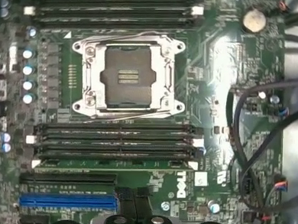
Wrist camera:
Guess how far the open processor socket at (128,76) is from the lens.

27.4 centimeters

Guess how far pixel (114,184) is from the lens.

28.1 centimeters

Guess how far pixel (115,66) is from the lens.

27.2 centimeters

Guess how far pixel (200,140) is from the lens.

28.1 centimeters

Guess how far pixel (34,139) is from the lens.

25.8 centimeters

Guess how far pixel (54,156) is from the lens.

27.6 centimeters

